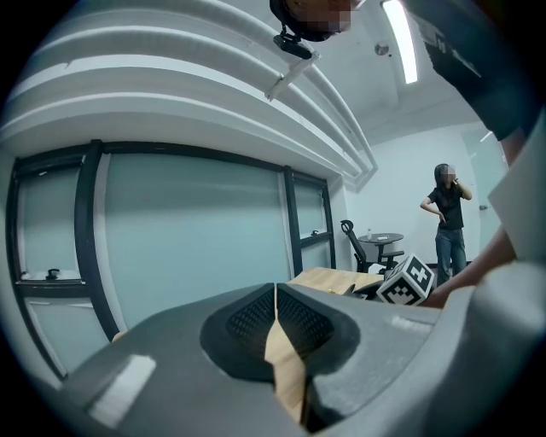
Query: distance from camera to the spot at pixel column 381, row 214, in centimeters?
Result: 202.1 cm
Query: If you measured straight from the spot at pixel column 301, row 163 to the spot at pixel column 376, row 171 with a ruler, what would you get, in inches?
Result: 72.4 in
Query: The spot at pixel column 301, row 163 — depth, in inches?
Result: 50.9 in
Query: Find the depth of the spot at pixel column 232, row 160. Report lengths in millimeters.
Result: 1001 mm
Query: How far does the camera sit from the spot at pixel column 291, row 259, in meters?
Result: 1.346 m
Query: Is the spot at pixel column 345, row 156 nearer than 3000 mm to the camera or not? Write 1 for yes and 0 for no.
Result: 1
